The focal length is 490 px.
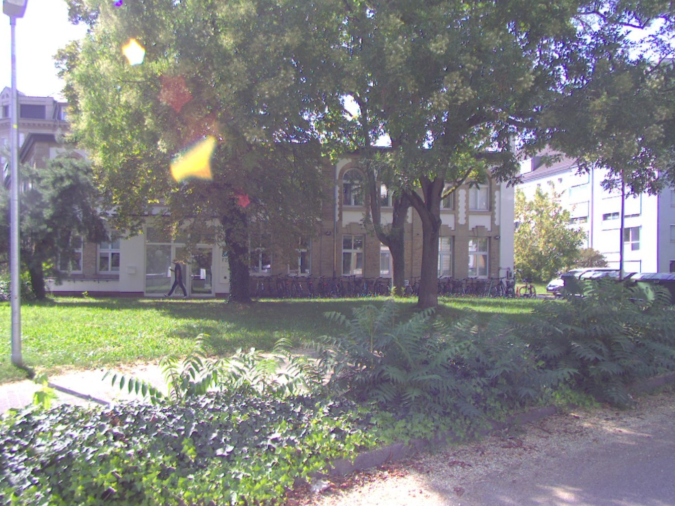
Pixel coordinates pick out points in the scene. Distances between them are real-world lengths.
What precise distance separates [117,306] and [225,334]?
22.1ft

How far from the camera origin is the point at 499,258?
28.1 meters

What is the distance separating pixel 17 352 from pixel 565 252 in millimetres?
42649

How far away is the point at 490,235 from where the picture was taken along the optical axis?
2821 cm

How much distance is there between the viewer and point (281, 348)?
7878 millimetres

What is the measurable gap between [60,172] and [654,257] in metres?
49.2

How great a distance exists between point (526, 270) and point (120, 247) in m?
34.6

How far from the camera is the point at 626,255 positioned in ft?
163

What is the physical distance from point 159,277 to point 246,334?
17.0 m

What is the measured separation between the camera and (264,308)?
1366 centimetres

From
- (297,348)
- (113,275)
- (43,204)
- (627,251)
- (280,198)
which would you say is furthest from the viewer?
(627,251)

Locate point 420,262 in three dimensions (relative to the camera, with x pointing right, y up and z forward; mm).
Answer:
(2254, -267, 13804)

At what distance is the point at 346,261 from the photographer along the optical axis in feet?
99.7

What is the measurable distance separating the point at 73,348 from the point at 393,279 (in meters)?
15.1

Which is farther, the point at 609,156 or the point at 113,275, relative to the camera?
the point at 113,275

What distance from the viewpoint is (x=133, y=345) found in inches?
301

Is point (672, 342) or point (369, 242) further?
point (369, 242)

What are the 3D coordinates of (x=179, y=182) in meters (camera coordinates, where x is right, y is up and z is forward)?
(-3.96, 1.69, 11.95)

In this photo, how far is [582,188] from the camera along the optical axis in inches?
2164

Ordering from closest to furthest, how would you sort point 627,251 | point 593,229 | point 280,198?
1. point 280,198
2. point 627,251
3. point 593,229

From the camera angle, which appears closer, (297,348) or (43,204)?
(297,348)

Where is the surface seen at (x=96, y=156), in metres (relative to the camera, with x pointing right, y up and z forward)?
(-6.22, 2.40, 12.10)

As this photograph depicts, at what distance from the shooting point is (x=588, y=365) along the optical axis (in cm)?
555
